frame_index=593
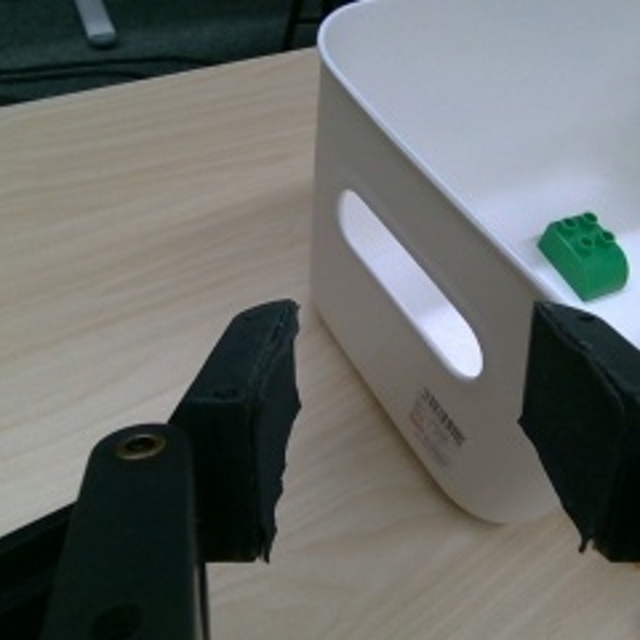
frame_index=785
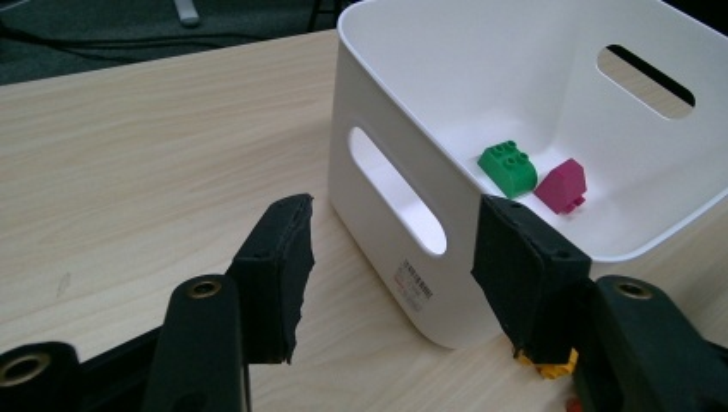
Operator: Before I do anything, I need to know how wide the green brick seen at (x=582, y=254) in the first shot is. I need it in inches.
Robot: 1.4
